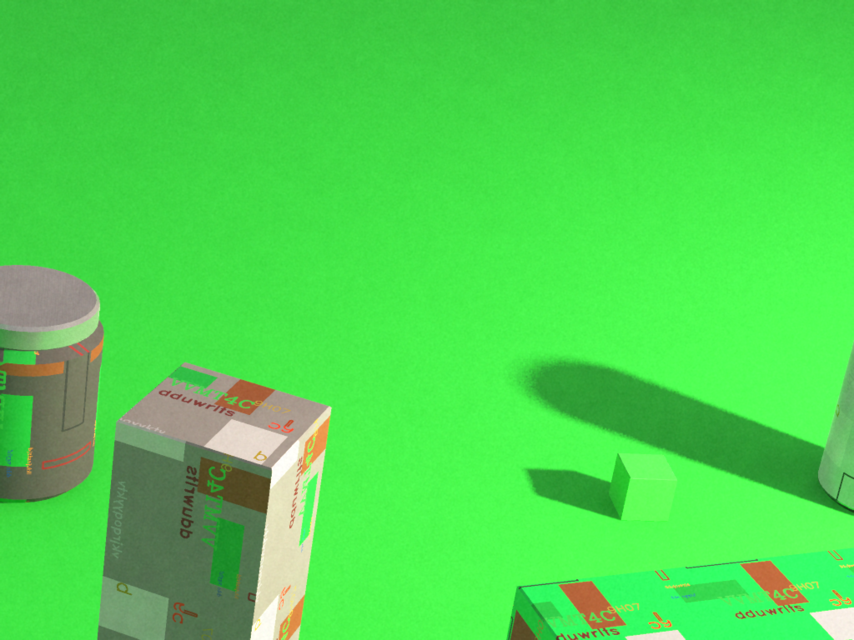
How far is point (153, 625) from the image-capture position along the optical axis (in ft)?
2.726

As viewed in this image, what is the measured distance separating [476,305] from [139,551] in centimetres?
63.2

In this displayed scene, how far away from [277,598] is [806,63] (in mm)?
1399

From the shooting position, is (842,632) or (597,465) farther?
(597,465)

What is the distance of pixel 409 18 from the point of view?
202.9cm

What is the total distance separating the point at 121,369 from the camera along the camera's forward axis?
1.254 m

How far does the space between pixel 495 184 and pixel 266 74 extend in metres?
0.288

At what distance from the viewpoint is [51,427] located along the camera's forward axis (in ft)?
3.528

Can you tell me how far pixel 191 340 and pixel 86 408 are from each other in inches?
8.63

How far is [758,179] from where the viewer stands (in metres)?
1.747

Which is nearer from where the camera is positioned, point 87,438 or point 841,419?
point 87,438

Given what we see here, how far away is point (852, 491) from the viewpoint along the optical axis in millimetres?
1217

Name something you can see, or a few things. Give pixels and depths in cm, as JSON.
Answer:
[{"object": "block", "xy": [642, 487], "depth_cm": 116.7}]

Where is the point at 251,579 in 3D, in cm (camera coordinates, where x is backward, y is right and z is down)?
(-80.4, -7.3, 10.7)

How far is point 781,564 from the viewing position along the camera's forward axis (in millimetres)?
761

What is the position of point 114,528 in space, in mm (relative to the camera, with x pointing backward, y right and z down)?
(-819, -131, 88)

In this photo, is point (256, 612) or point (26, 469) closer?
point (256, 612)

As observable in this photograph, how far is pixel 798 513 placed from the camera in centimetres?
121.5
